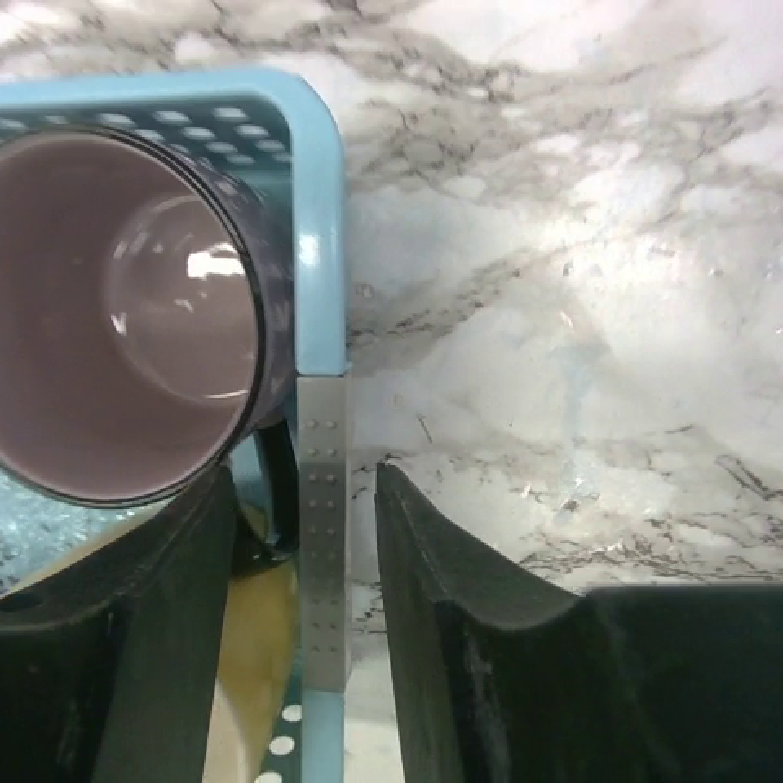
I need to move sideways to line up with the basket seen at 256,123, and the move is one centimetre left.
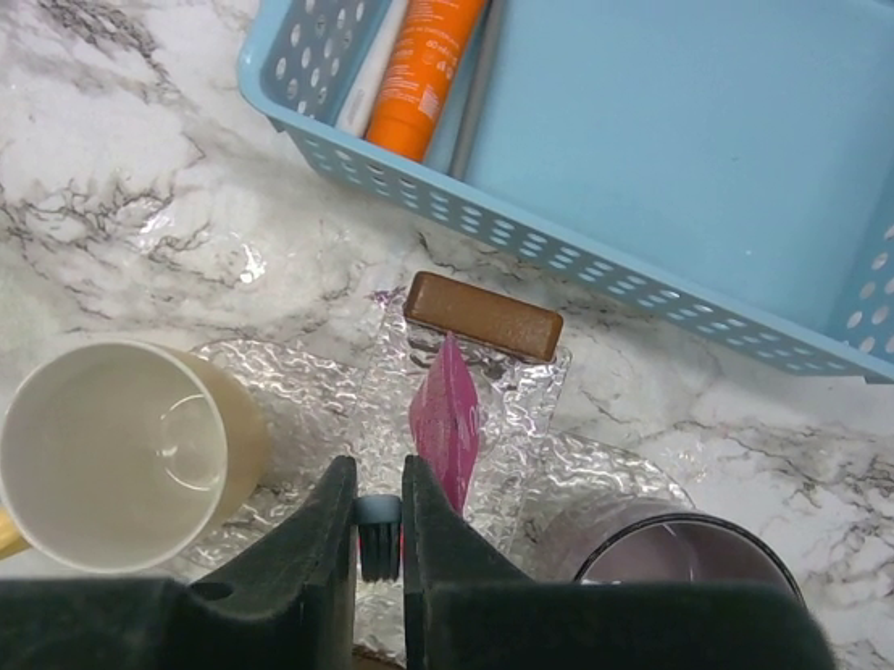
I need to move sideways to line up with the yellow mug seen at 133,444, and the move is twelve centimetres left.
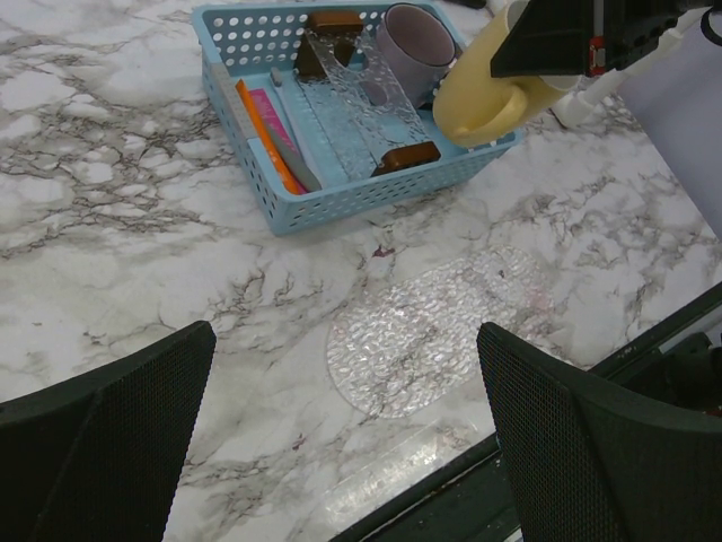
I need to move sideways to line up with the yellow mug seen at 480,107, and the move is ten centimetres right.
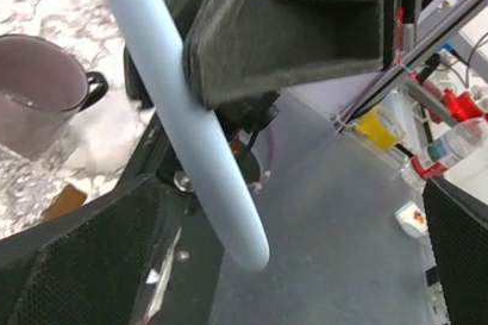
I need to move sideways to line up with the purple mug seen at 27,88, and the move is twenty-eight centimetres left.
